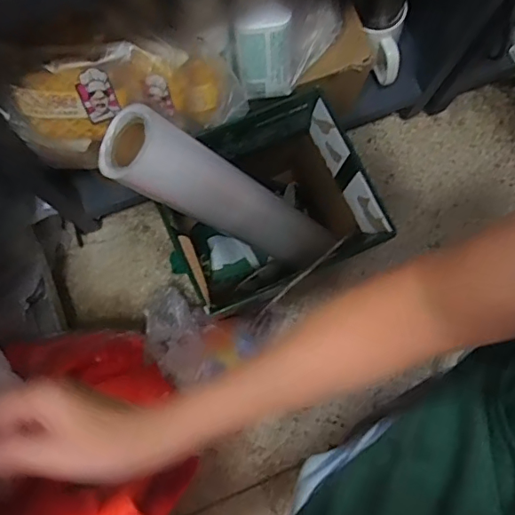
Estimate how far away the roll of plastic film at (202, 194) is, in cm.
55.1
